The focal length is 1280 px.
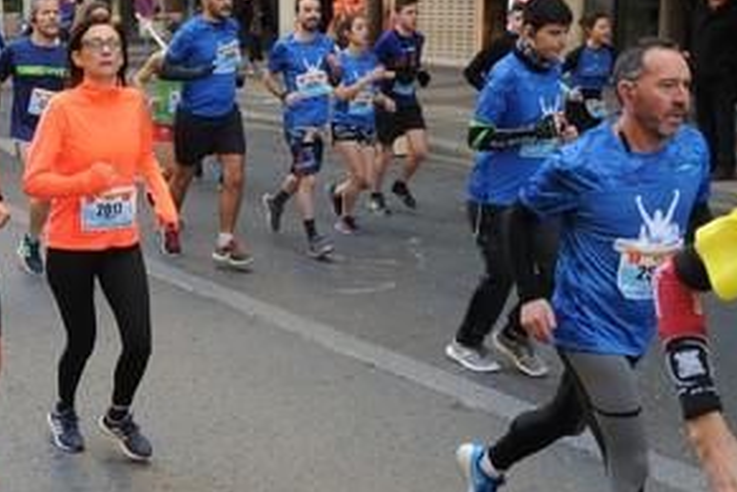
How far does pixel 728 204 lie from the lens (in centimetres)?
1152

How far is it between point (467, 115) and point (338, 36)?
20.8ft

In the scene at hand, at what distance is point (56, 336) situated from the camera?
7334 millimetres

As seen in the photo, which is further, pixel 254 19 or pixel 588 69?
pixel 254 19

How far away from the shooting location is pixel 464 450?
4.87m

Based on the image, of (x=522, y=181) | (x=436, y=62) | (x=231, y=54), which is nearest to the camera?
(x=522, y=181)

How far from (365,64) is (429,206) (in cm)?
164

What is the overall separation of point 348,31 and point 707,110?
3726mm

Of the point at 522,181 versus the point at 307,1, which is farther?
the point at 307,1

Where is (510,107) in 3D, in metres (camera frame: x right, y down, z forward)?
(0.68, -0.68, 6.44)

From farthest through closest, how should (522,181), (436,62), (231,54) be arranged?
(436,62) > (231,54) > (522,181)

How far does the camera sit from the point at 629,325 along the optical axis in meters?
4.10

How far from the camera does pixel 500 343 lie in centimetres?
706

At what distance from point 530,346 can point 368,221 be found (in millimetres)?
4052

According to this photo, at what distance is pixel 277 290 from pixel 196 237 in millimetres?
1911

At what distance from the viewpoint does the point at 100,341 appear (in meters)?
7.20

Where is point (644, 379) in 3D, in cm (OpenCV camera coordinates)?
(137, 67, 667)

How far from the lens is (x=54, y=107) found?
17.2 ft

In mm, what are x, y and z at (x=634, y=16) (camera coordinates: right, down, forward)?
(4249, -3708, 21513)

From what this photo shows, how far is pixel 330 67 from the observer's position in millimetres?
10194

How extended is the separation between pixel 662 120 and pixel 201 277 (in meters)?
5.31

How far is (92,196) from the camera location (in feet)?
16.9
